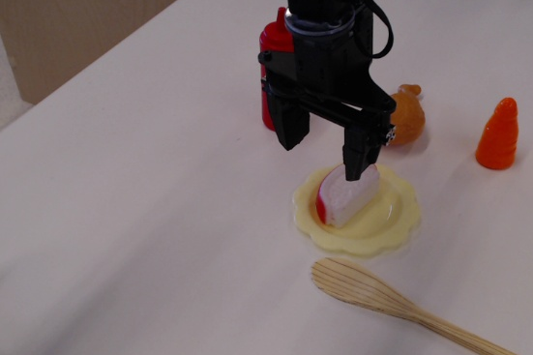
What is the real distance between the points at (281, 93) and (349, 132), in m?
0.058
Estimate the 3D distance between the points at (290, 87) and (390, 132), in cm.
7.7
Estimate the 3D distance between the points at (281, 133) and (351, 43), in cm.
8.8
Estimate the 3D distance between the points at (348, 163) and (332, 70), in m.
0.067
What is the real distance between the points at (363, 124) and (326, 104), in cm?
3.3
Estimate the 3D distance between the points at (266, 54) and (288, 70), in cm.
2.3
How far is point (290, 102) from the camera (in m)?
0.392
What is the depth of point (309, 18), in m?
0.322
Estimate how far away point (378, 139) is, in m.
0.362
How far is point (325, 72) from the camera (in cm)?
34.2
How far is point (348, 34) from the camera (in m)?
0.339
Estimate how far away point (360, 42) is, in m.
0.354
